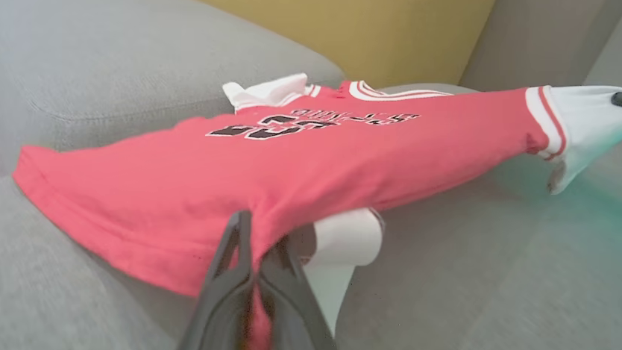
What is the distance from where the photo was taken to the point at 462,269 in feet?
0.750

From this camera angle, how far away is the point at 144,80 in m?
0.462

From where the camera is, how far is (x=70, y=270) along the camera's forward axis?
164mm

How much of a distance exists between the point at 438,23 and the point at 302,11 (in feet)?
0.934

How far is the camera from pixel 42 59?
470mm

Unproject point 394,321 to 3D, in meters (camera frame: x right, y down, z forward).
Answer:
(0.041, 0.072, 0.184)

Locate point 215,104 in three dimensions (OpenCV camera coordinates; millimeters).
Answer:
(-133, -100, 503)

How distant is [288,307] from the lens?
7.0cm

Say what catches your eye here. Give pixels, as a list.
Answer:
- garment (298, 161)

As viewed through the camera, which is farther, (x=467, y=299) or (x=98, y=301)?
(x=467, y=299)

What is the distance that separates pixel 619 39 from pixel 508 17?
0.955 feet

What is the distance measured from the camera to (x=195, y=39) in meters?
0.610

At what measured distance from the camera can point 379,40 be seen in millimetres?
728

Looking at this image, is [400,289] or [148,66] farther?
[148,66]

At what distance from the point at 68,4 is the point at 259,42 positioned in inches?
16.33

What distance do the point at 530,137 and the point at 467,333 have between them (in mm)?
148

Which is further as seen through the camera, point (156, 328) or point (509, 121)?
point (509, 121)

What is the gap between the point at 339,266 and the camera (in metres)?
0.118
